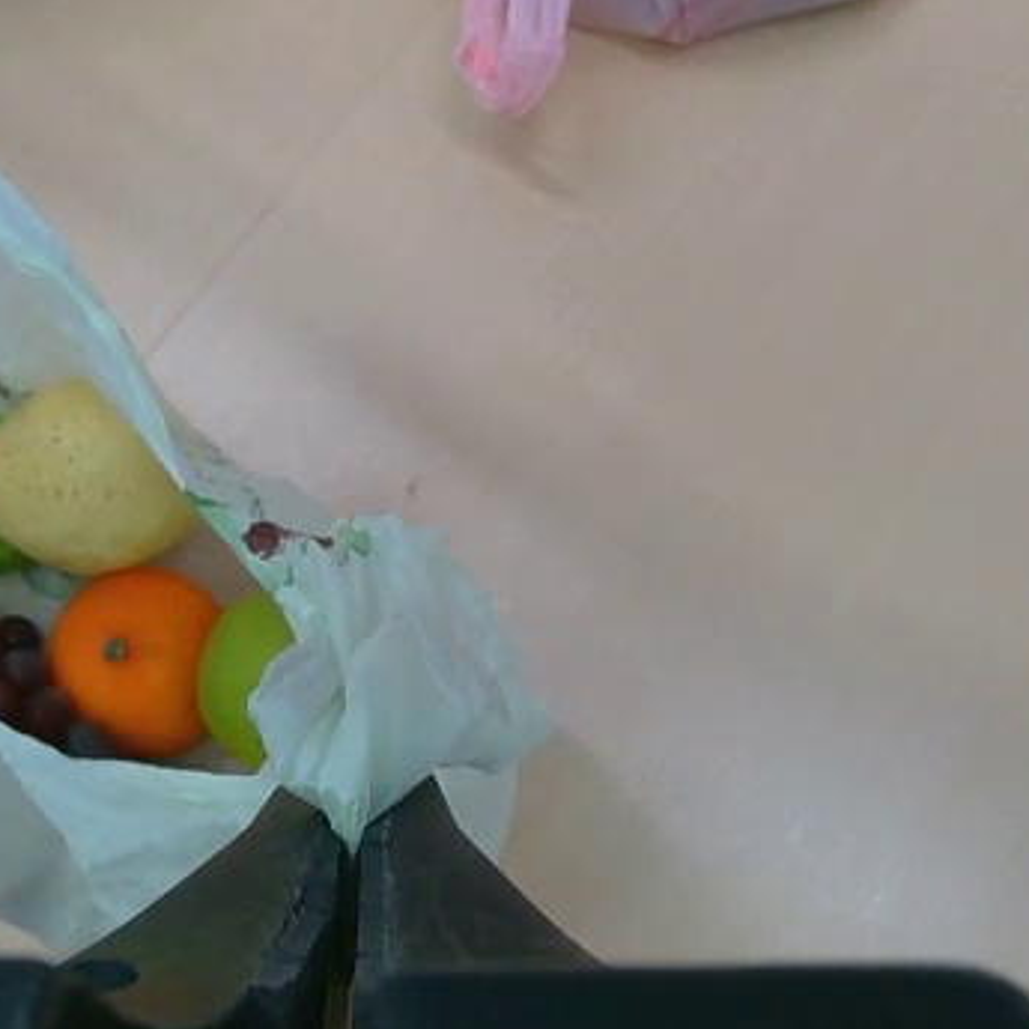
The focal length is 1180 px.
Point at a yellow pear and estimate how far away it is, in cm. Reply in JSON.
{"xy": [61, 484], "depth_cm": 43.2}
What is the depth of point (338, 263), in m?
0.524
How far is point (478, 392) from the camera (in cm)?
50.0
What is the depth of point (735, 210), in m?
0.494
